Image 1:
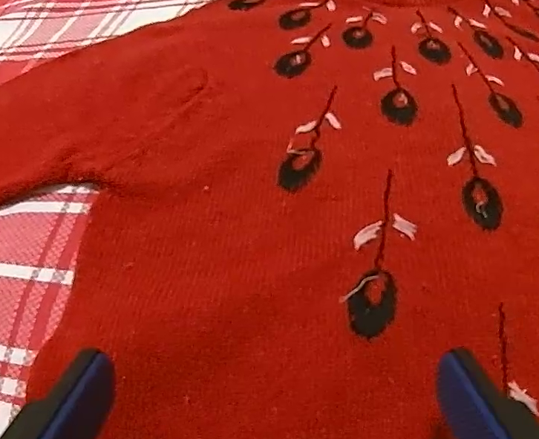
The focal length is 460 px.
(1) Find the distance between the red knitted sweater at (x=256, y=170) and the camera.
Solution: Roughly 208 mm.
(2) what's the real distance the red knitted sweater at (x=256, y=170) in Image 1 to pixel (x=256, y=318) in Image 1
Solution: Roughly 76 mm.
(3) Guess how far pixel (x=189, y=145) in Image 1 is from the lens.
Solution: Roughly 223 mm.
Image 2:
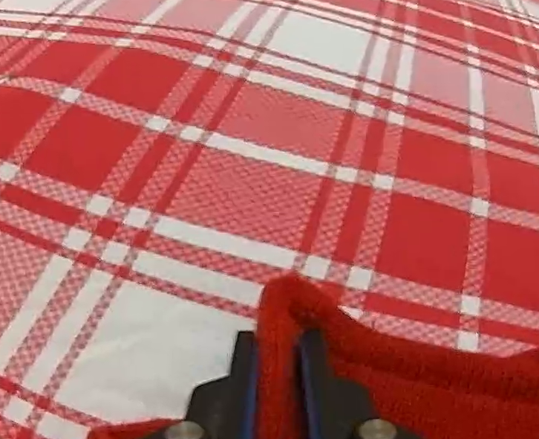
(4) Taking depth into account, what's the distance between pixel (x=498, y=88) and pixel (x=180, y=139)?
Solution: Roughly 163 mm.
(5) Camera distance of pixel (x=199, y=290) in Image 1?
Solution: Roughly 168 mm.
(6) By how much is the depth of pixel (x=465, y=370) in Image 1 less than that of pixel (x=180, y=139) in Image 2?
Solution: 63 mm.
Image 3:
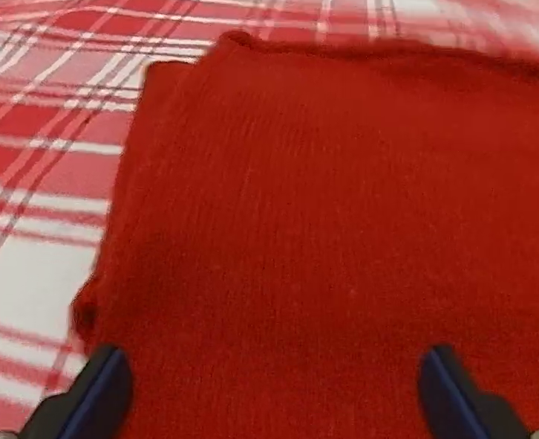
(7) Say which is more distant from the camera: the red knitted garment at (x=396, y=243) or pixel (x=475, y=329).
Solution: The red knitted garment at (x=396, y=243).
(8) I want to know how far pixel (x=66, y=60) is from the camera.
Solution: Roughly 262 mm.
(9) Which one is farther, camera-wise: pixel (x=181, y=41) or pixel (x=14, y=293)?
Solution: Pixel (x=181, y=41).
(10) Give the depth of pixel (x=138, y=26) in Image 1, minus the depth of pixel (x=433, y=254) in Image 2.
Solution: 191 mm.
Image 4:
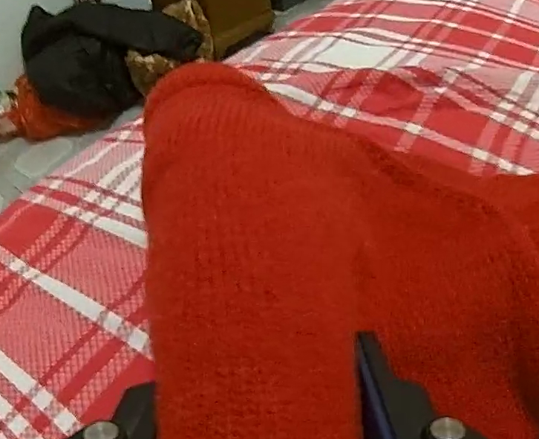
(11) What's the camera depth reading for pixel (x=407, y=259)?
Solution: Roughly 131 mm.
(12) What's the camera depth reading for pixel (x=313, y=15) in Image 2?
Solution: Roughly 224 mm.
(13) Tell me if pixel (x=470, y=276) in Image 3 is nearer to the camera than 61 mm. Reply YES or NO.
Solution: NO.
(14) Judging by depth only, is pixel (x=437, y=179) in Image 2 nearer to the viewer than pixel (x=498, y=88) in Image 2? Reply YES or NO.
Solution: YES.
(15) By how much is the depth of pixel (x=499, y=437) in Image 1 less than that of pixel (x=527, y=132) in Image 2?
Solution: 116 mm.
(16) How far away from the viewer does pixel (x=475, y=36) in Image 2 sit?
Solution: Roughly 241 mm.
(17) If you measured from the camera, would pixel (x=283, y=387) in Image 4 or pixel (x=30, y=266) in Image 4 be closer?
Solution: Pixel (x=283, y=387) in Image 4.
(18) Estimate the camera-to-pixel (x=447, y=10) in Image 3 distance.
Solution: Roughly 363 mm.
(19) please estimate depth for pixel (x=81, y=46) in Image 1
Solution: Roughly 322 mm.
